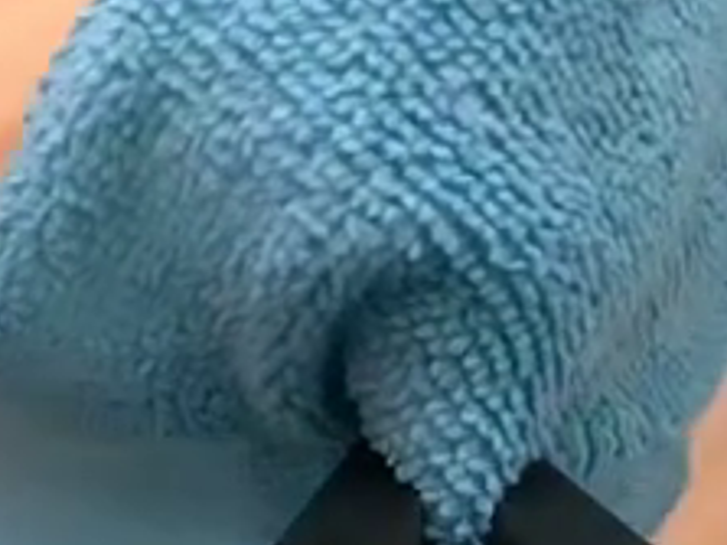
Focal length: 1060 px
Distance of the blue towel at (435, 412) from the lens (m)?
0.092 metres.
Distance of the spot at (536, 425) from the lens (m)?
0.094 metres.
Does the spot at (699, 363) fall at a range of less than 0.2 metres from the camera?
Yes.
